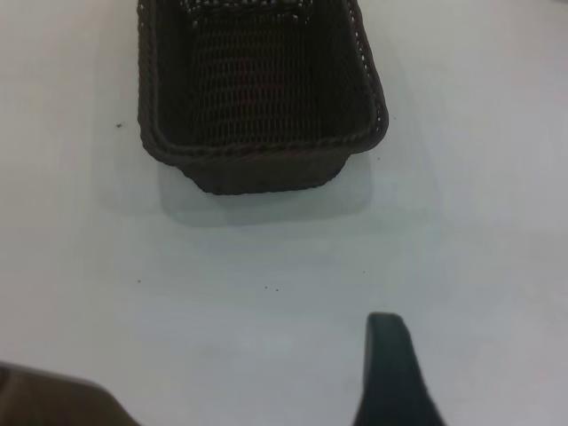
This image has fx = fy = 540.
The basket @ (261, 98) closer than 45 inches to the lens? Yes or no?
yes
How far into the scene is the point at (369, 245), counting from the camera? Round it.
about 20 inches
what is distance between the point at (58, 111) and the basket @ (261, 98)
Round it.
about 8 inches
Of the point at (298, 175) and the point at (58, 111), which one is farther from the camera?
the point at (58, 111)
